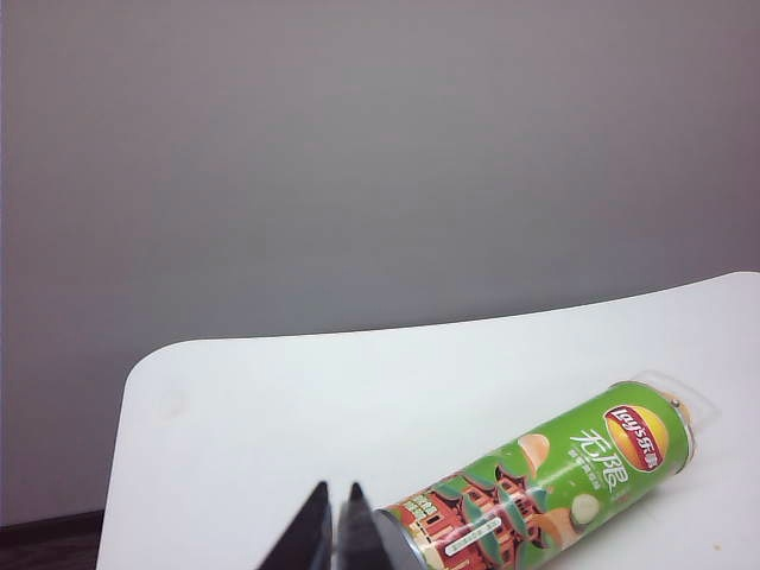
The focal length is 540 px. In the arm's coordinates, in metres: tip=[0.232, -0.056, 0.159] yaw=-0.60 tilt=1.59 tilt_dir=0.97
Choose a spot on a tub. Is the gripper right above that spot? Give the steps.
Tub: at (558, 476)
Going straight down, the gripper lands: below the image
Error right in the image ≈ 0.101 m
Error up in the image ≈ 0.145 m
Image right, in the arm's axes = (cos(yaw), sin(yaw)) = (cos(-0.60), sin(-0.60)) = (0.825, -0.565)
Image up, in the arm's axes = (-sin(yaw), cos(yaw)) = (0.565, 0.825)
Move = error right × image right + error up × image up = 0.101 × (0.825, -0.565) + 0.145 × (0.565, 0.825) = (0.165, 0.063) m
Target = tip + move = (0.232, -0.056) + (0.165, 0.063) = (0.397, 0.007) m
Length of the move = √(0.165² + 0.063²) = 0.177 m
Lined up (within 0.02 m)? 0.177 ≥ 0.02, so no
